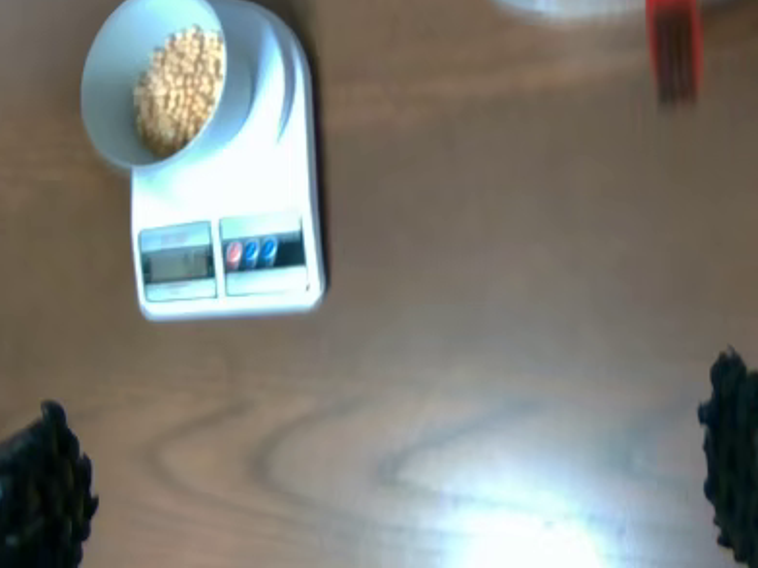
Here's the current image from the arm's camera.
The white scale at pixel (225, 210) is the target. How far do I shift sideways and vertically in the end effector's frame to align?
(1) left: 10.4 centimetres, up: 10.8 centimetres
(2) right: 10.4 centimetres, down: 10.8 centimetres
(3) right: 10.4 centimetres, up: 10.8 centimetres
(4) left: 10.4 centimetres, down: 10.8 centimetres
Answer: 4
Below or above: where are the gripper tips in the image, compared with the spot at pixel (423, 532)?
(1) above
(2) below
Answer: 1
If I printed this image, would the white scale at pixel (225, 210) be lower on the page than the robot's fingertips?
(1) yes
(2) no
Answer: 2
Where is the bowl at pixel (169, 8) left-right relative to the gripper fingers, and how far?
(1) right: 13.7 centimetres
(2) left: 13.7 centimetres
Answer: 2
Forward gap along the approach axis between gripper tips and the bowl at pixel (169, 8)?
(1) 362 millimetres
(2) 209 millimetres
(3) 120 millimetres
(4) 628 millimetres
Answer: 1
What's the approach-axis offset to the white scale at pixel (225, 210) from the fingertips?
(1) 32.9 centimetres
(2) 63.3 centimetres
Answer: 1
